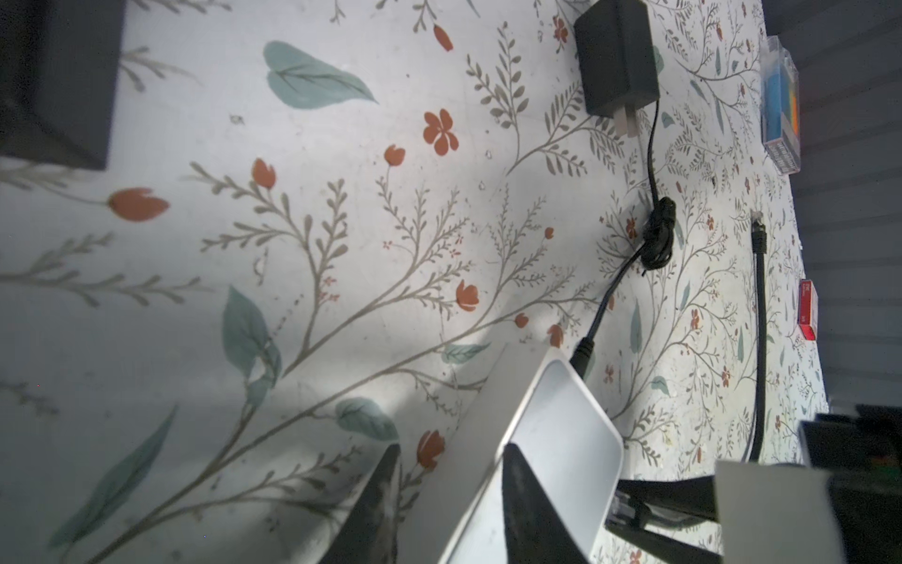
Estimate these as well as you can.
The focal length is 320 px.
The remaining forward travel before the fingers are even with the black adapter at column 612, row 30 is 137 mm.
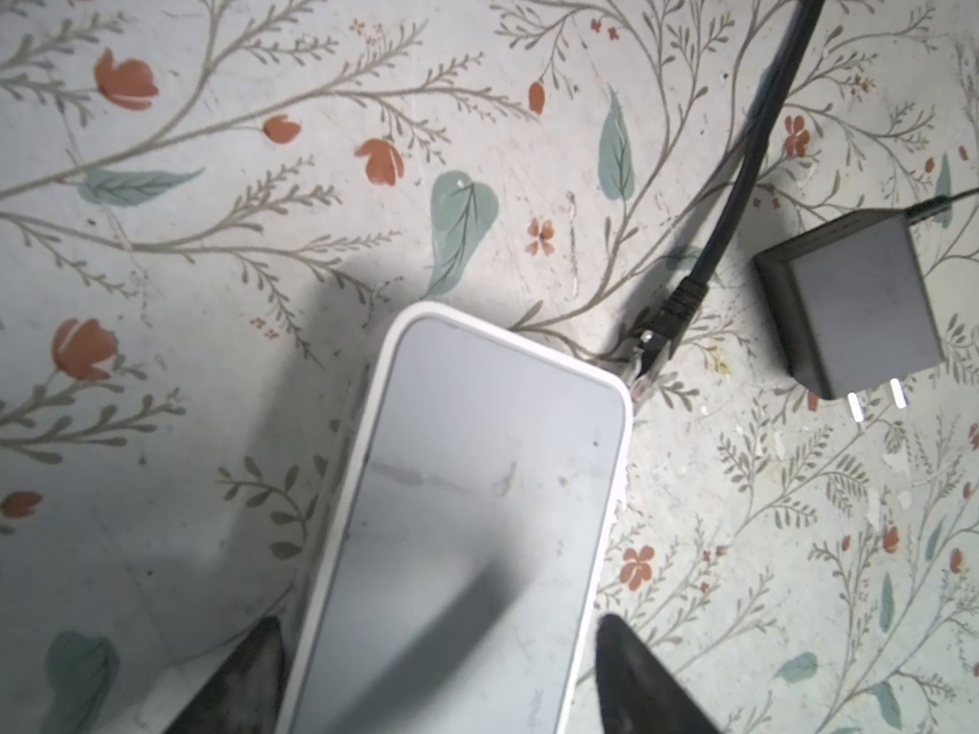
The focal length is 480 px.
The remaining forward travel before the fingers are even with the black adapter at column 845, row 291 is 88 mm.
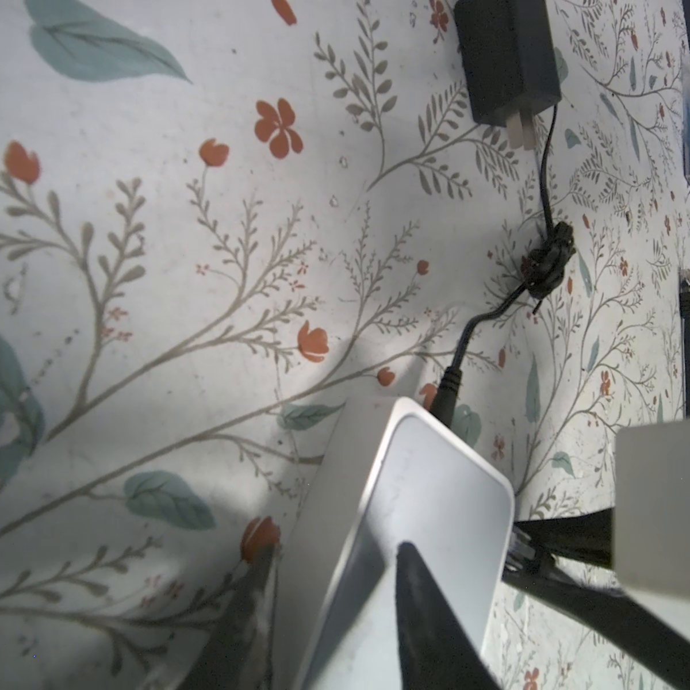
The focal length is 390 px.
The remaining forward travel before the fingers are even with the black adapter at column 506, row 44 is 132 mm.
